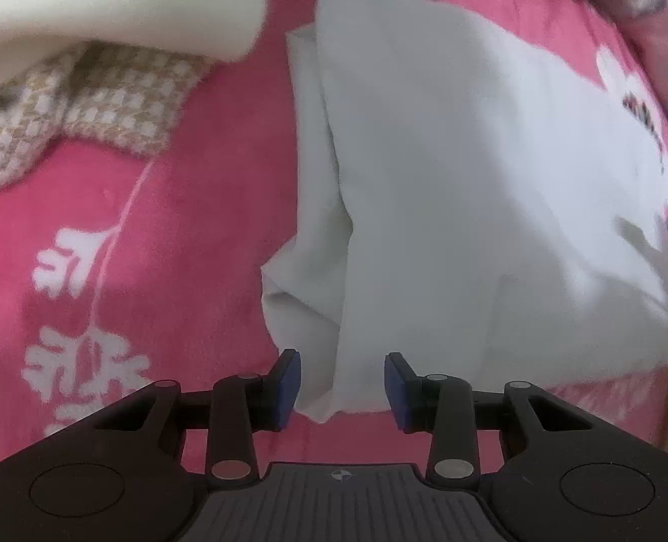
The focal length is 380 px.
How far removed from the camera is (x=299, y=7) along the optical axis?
20.2 centimetres

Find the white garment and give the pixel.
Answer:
[483, 203]

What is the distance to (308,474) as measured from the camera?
0.061 meters

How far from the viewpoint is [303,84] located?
19.9 centimetres

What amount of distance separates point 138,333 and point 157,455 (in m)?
0.115

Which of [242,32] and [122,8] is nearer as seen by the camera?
[122,8]

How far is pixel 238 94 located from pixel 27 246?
0.466 feet

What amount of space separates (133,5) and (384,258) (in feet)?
0.571

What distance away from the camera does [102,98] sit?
15.0cm

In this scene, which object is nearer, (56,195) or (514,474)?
(514,474)

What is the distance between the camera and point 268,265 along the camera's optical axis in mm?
181

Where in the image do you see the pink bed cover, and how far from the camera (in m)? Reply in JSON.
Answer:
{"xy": [150, 264], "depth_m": 0.167}

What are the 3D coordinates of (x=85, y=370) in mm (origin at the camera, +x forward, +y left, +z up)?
(148, 121, -48)

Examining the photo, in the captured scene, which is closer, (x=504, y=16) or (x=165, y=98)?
(x=165, y=98)

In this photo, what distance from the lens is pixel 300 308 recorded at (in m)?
0.182

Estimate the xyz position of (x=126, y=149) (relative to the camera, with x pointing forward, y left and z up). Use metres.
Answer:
(0.166, 0.108, 0.063)

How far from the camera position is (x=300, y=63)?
19.9cm

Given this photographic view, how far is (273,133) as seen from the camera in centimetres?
19.4

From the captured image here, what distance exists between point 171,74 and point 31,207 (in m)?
0.102
